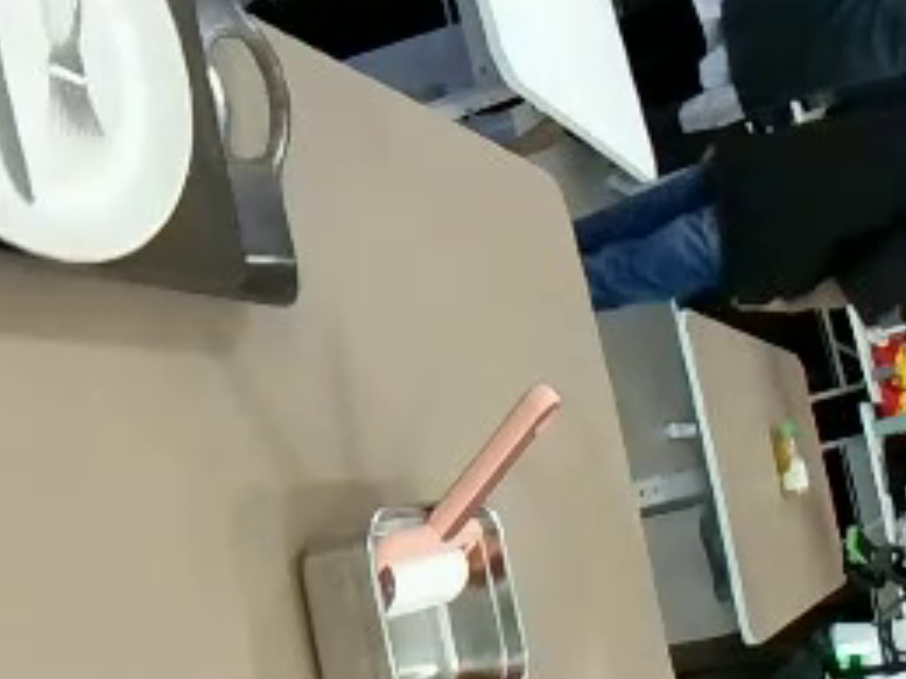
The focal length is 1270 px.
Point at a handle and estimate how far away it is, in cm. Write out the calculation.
Location: (533, 411)
Opposite edges: (438, 531), (550, 387)
Apparent size = sqrt((550 - 438)^2 + (531 - 387)^2) = 182 px
Real size: about 10.7 cm
Distance from the camera = focal length * real size / apparent size = 1270 * 10.7 / 182 = 74.7 cm
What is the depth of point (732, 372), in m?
2.460
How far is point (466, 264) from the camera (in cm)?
104.9
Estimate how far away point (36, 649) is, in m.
0.523
